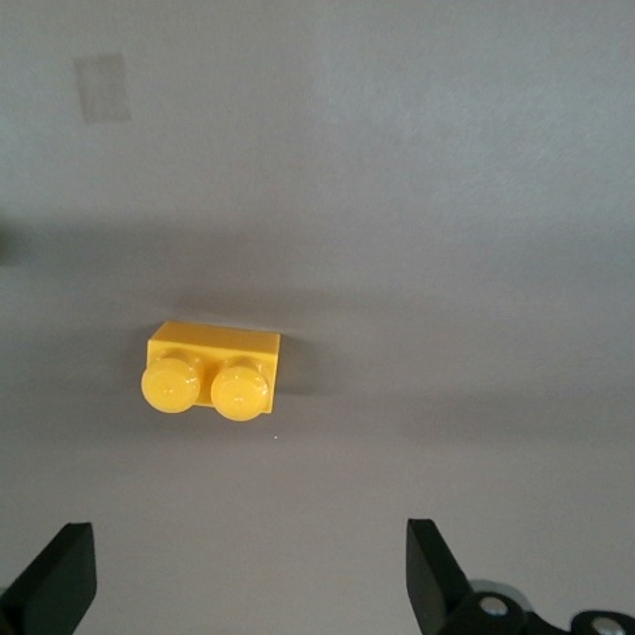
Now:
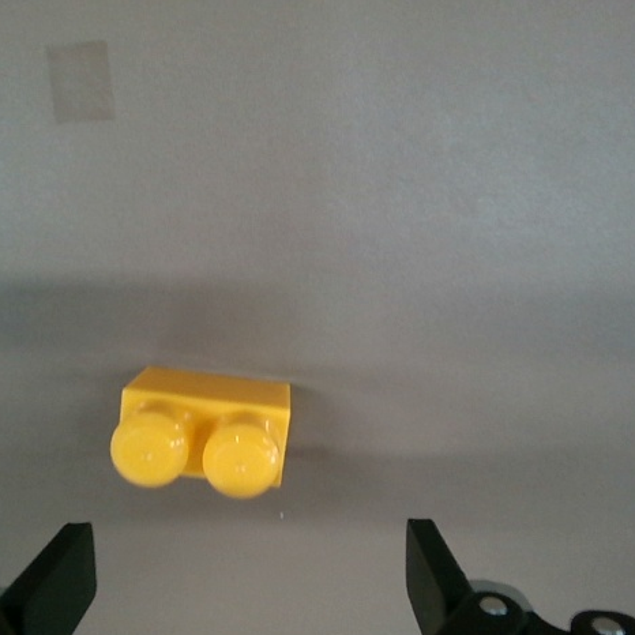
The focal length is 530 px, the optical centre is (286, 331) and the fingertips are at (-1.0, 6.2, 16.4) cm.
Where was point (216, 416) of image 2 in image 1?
[220, 360]
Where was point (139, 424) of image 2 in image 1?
[162, 367]
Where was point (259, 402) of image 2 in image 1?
[254, 349]
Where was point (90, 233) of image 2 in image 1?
[116, 213]
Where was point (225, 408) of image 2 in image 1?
[227, 354]
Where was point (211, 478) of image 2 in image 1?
[218, 406]
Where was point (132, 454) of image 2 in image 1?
[158, 389]
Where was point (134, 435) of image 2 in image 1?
[158, 375]
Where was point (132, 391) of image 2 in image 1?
[155, 342]
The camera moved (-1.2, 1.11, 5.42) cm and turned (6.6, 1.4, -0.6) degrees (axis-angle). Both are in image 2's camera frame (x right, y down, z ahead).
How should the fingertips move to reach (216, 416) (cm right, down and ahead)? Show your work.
Match in image 1: (220, 360)
Lens distortion: small, but the parallax is too slight for a reliable depth
Depth ≈ 19.6 cm
Right of the camera = (x - centre x) * depth / focal length = (216 - 286) * 19.6 / 530 = -2.6 cm
Down from the camera = (y - centre y) * depth / focal length = (416 - 331) * 19.6 / 530 = 3.1 cm
From the fingertips = (right, down, depth) - fingertips = (-2.6, 3.1, 19.6) - (-1.0, 6.2, 16.4) = (-1.6, -3.1, 3.2) cm
Would closing now pinch that exact spot? no
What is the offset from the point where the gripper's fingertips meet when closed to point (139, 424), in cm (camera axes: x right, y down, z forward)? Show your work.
Match in image 1: (162, 367)
Lens distortion: small
With the camera's turn undone = (162, 367) rotated by (-6.6, -1.4, 0.6) degrees = (146, 428)
Disparity in x = 146 - 139 = 7 px, too small to triangulate
Depth ≈ 17.9 cm
Right of the camera = (x - centre x) * depth / focal length = (139 - 286) * 17.9 / 530 = -5.0 cm
Down from the camera = (y - centre y) * depth / focal length = (424 - 331) * 17.9 / 530 = 3.1 cm
From the fingertips = (right, down, depth) - fingertips = (-5.0, 3.1, 17.9) - (-1.0, 6.2, 16.4) = (-4.0, -3.1, 1.5) cm
Would closing now pinch that exact spot? no
